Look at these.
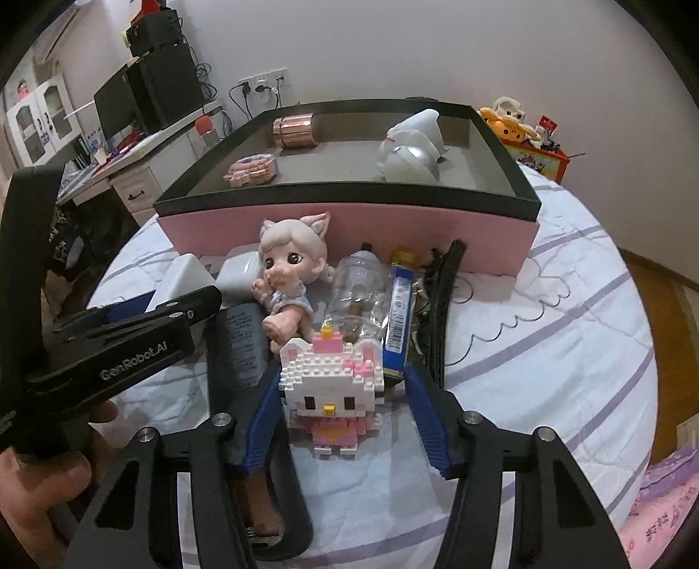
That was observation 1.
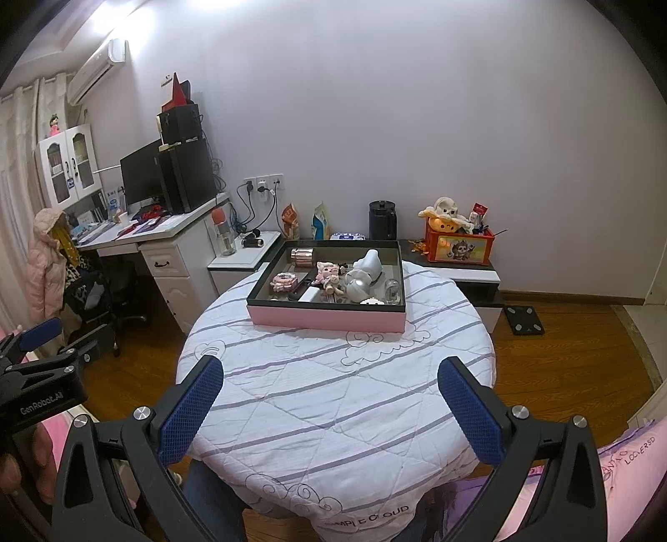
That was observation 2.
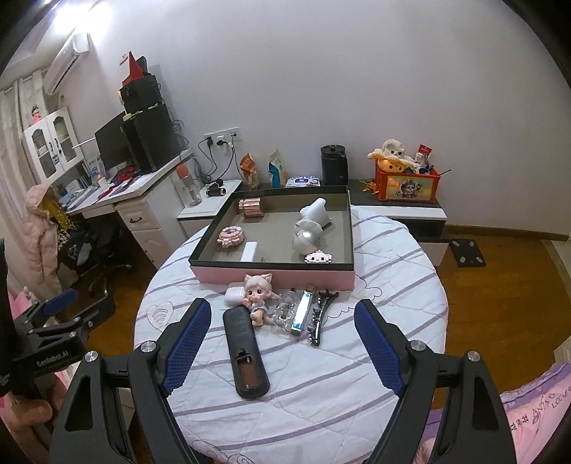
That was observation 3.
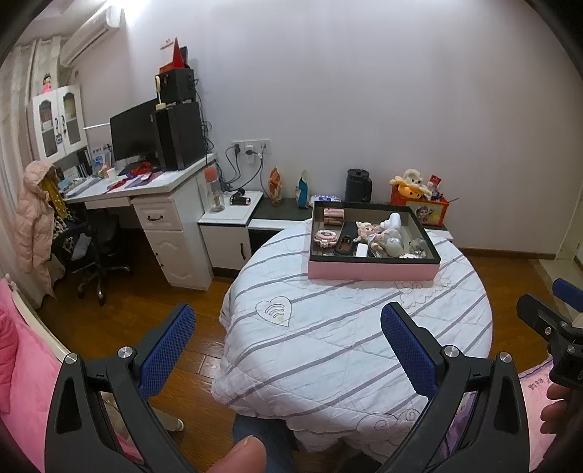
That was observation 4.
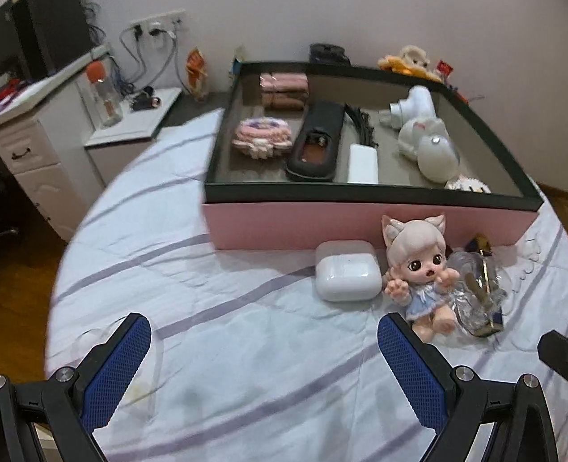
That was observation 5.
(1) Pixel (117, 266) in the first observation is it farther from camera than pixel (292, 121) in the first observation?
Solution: no
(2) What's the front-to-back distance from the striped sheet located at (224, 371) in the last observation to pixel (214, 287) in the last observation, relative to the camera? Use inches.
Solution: 1.3 in behind.
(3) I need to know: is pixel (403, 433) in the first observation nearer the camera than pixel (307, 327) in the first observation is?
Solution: yes
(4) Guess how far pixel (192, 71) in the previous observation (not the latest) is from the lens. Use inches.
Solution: It's about 37.6 in away.
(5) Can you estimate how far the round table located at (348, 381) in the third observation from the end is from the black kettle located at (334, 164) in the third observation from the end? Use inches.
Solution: approx 40.2 in
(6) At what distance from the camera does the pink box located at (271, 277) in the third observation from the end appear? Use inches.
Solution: Approximately 13.1 in.
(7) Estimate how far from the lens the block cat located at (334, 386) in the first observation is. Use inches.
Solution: Its depth is about 3.8 in.
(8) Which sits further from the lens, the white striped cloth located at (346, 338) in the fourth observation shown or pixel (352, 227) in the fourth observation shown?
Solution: Pixel (352, 227) in the fourth observation shown, I'd say.
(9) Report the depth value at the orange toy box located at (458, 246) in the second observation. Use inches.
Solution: It's 43.0 in away.
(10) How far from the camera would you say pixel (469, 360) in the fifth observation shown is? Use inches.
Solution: Somewhere near 5.6 in.
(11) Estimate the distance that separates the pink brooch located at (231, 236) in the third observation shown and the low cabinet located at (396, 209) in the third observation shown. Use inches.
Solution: I'd say 33.6 in.
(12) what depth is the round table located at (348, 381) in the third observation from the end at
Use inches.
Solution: About 8.9 in from the camera.
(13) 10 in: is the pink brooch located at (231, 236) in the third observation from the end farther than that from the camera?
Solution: yes
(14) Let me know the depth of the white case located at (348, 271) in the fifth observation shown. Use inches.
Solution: It's 6.5 in away.
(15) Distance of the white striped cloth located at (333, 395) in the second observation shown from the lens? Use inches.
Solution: It's about 13.4 in away.
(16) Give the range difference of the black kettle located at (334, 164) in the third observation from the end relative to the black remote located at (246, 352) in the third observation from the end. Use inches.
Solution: 30.7 in behind.
